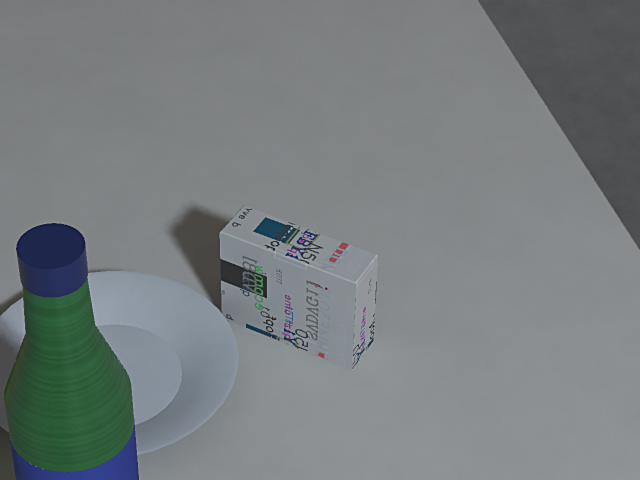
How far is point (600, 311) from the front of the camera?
3.453ft

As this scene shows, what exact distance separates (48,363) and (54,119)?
1.450ft

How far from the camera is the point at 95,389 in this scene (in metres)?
0.78

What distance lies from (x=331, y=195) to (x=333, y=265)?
162 mm

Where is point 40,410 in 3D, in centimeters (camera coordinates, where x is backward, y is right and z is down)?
(-78.0, -12.8, 7.8)

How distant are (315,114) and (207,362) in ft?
0.86

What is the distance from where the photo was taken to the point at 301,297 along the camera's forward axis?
3.259 ft

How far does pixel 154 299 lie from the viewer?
3.395ft

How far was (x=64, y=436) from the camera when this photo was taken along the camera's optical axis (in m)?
0.78

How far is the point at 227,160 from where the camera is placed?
3.789ft

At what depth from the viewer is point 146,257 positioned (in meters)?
1.08

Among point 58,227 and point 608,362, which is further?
point 608,362

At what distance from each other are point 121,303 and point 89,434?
0.25 metres

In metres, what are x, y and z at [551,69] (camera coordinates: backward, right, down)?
(-2.324, 0.315, -0.232)

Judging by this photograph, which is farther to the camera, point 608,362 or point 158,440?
point 608,362

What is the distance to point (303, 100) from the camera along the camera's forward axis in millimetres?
1206

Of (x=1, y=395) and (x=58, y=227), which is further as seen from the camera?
(x=1, y=395)
